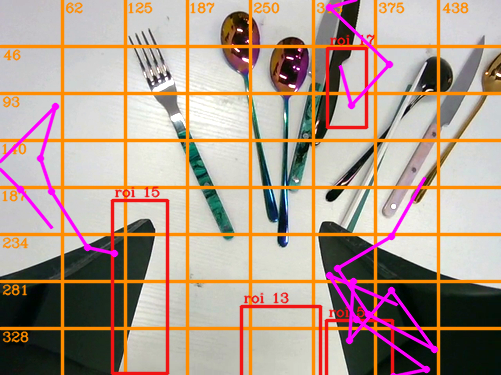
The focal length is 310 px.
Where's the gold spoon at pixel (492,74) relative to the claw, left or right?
Right

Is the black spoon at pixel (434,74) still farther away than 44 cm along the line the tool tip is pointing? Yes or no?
No

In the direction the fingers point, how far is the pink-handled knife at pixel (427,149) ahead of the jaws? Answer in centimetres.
About 16.3 cm

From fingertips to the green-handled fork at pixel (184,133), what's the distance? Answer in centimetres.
About 17.0 cm

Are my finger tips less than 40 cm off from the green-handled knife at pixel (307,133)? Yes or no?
Yes

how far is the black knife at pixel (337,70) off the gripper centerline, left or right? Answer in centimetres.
Right by 9.8 cm

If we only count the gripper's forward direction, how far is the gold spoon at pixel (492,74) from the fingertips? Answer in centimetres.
About 23.2 cm

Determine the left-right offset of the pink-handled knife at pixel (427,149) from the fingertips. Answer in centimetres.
Right by 19.9 cm

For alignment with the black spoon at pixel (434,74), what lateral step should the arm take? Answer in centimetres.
Right by 20.5 cm

